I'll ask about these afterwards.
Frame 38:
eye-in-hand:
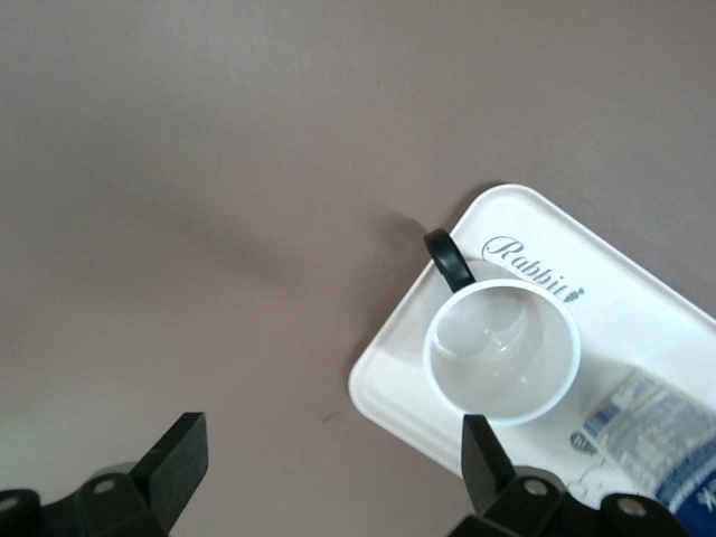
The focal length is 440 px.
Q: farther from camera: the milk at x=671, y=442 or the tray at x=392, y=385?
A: tray
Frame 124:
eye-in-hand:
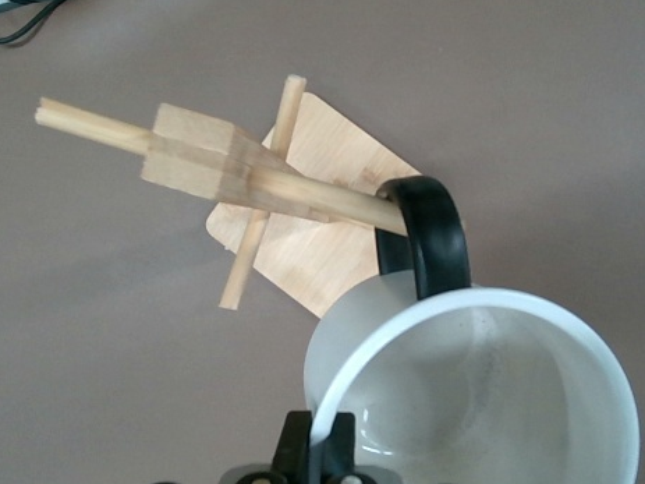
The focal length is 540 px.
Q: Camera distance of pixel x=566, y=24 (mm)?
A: 481
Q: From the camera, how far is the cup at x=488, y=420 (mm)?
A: 217
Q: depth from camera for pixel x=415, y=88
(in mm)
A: 498
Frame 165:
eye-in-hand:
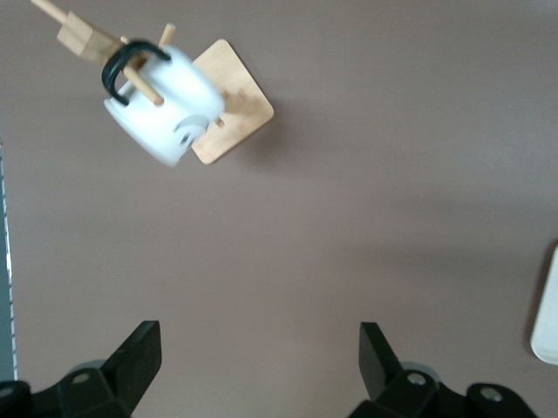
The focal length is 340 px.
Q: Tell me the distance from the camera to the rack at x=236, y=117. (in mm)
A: 594
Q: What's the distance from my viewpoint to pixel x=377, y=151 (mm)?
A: 575
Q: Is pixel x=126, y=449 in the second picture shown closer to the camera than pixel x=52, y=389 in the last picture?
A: No
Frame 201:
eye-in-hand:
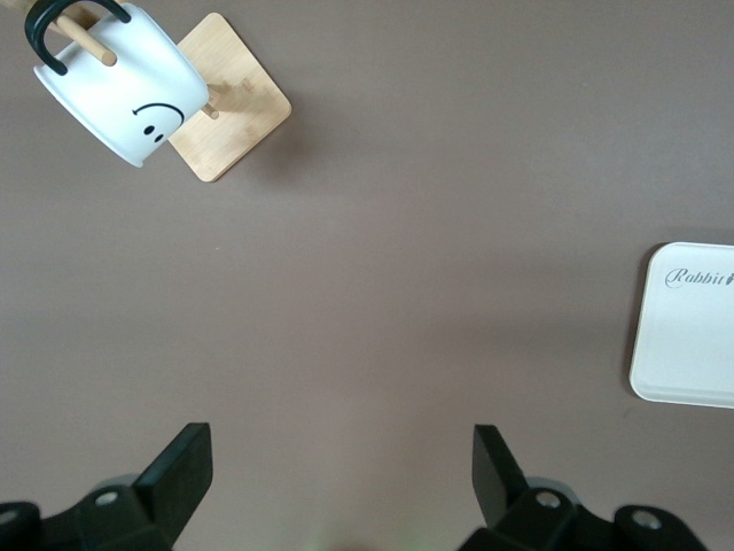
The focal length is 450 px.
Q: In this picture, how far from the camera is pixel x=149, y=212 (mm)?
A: 628
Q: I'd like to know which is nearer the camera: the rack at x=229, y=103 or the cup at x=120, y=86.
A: cup
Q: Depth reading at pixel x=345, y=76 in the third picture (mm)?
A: 566
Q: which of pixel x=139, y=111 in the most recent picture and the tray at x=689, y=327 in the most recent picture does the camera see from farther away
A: tray at x=689, y=327 in the most recent picture
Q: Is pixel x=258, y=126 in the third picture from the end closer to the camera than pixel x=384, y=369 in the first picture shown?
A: No
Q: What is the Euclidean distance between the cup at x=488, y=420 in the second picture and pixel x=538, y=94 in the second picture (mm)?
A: 363
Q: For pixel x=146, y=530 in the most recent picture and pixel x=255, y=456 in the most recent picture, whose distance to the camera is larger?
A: pixel x=255, y=456 in the most recent picture
